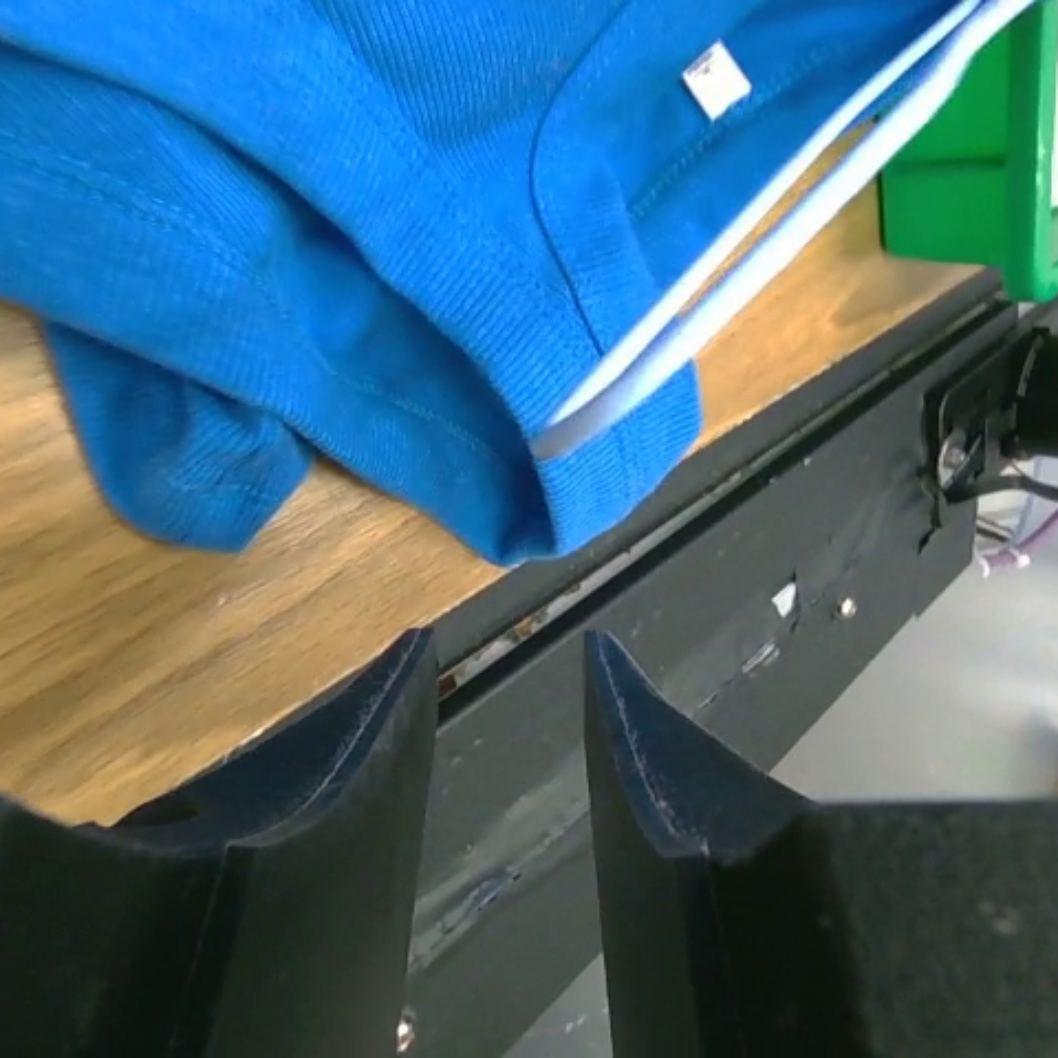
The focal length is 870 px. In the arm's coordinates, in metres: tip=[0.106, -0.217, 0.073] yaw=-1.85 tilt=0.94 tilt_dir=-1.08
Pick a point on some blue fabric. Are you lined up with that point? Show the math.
Blue fabric: at (347, 230)
Where the gripper would land, going straight down: (322, 569)
Gap right in the image ≈ -0.007 m, ignoring height (the point only appears right of the landing spot because of the viewpoint)
Gap up in the image ≈ 0.070 m
Image right, in the arm's axes = (cos(yaw), sin(yaw)) = (cos(-1.85), sin(-1.85)) = (-0.276, -0.961)
Image up, in the arm's axes = (-sin(yaw), cos(yaw)) = (0.961, -0.276)
Move = gap right * image right + gap up * image up = -0.007 * (-0.276, -0.961) + 0.070 * (0.961, -0.276) = (0.069, -0.013) m
Goal = tip + move = (0.106, -0.217) + (0.069, -0.013) = (0.175, -0.230) m
Distance to move = sqrt(0.069^2 + (-0.013)^2) = 0.070 m
Lined up (within 0.02 m)? 0.070 >= 0.02, so no
